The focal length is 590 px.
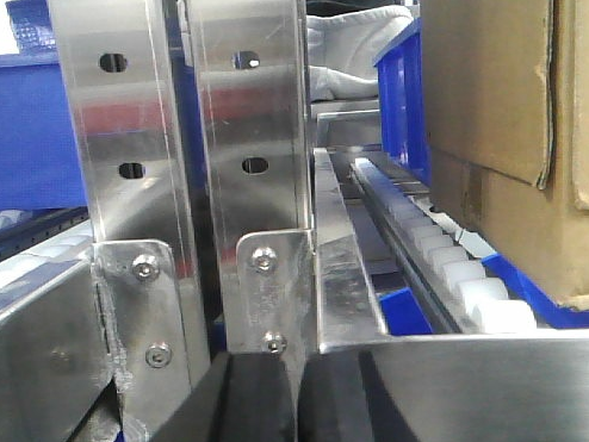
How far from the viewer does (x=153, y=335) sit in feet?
0.993

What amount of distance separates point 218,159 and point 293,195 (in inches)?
1.65

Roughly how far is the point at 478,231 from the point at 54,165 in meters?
0.537

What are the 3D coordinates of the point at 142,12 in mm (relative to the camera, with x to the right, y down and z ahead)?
(-67, -92, 260)

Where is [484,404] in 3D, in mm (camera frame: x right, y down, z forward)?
(56, 54, 175)

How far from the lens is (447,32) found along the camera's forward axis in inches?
16.24

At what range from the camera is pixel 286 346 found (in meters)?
0.314

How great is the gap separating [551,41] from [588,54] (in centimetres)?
2.1

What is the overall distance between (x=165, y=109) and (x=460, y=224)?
0.761 ft

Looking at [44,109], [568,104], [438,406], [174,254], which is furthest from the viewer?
[44,109]

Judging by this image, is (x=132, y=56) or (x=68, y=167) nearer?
(x=132, y=56)

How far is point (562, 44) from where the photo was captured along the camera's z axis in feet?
0.790

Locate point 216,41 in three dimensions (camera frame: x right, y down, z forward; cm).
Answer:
(-3.6, -8.2, 26.9)

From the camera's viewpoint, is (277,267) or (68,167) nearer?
(277,267)

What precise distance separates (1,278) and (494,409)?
0.897 ft

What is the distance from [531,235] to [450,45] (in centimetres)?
17.6

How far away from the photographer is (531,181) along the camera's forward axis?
28.0 centimetres

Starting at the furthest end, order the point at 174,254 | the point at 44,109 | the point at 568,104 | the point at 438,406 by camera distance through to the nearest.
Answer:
the point at 44,109, the point at 174,254, the point at 568,104, the point at 438,406

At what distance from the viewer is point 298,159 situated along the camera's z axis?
0.290 meters

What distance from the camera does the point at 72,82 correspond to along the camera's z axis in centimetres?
26.5

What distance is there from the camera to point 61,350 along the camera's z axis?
0.269 meters

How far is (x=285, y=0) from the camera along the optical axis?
0.264 metres

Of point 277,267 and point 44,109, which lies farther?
point 44,109
